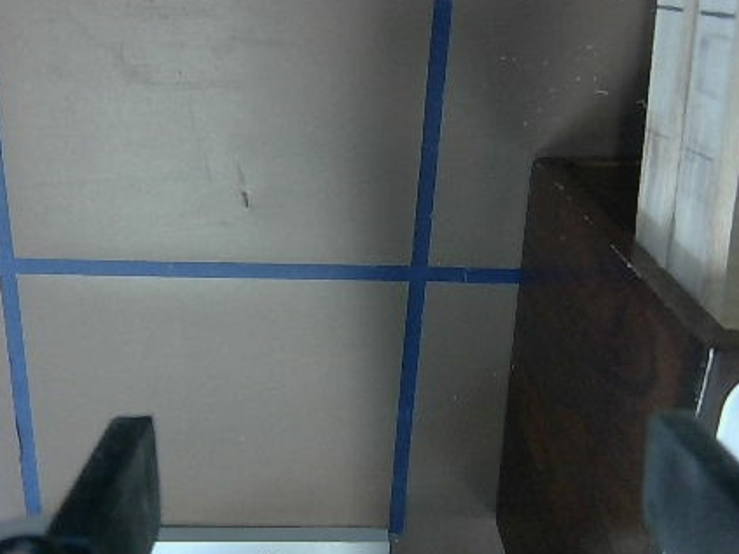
Prompt: Which of the two, the surface at column 640, row 474 or the surface at column 610, row 51, is further from the camera?
Response: The surface at column 610, row 51.

Prompt: From where the camera sits, does the surface at column 149, row 399 lie nearer than the surface at column 336, row 117? Reply YES or NO.
Response: NO.

Prompt: What depth would a depth sensor at the camera report for the surface at column 131, row 296? Give it in metres.
Response: 0.479 meters.

Prompt: Could you figure out which of the surface at column 254, row 474 and the surface at column 566, row 273 is farther away?
Response: The surface at column 254, row 474.

